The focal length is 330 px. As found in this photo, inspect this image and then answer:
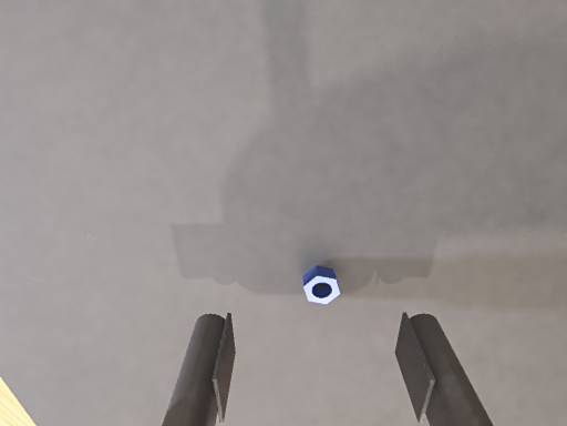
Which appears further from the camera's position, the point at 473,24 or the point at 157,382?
the point at 157,382

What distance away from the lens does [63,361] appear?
201 mm

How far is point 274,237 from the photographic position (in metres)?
0.158

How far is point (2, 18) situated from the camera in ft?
0.381

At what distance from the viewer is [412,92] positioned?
126 mm

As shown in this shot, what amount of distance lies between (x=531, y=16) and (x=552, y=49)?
1.5 cm

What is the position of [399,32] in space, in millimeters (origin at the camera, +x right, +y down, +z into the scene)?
(41, -64, 117)

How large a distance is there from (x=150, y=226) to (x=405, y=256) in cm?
12.4

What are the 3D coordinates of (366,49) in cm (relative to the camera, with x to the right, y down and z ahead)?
(3.0, -5.9, 12.0)

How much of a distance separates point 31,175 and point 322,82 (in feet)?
0.428

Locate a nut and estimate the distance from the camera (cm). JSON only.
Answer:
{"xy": [321, 291], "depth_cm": 16.8}

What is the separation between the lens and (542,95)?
12.6 cm

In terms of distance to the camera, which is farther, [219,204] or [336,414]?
[336,414]

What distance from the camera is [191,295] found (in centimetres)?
17.5

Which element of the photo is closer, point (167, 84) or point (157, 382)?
point (167, 84)

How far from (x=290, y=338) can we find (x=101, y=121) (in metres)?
0.145

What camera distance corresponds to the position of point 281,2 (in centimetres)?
11.3

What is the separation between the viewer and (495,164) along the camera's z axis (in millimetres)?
139
